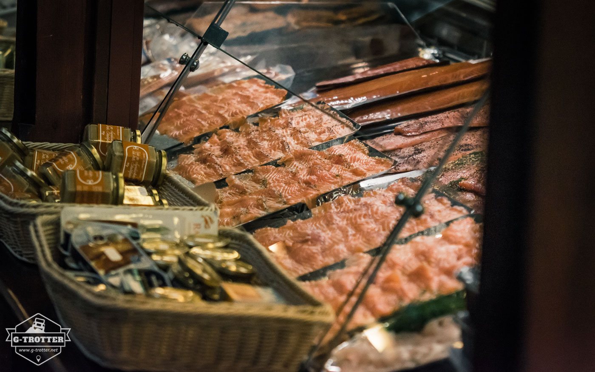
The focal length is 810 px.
**Question:** Can you tell how far the glass jar seen at [71, 162] is from the camera? Roughly is fine.
**Answer:** 46 inches.

**Question:** The spot at [441, 314] and the spot at [213, 108]: which is further from the camera?
**Answer:** The spot at [213, 108], it's more distant.

**Question:** How far is the spot at [16, 252] from me, looking through this camera? Roughly is fine.
**Answer:** The spot at [16, 252] sits about 42 inches away.

**Question:** The spot at [44, 225] — depth? Roughly is fine.
**Answer:** Approximately 38 inches.

**Question:** I want to know how far the glass jar seen at [71, 162] is from the spot at [441, 314]. Roughly is fine.
**Answer:** roughly 23 inches

**Question:** Report the point-to-point distance between the spot at [213, 108] and the spot at [44, 225]. Roughly is fine.
**Answer:** The distance is about 25 inches.

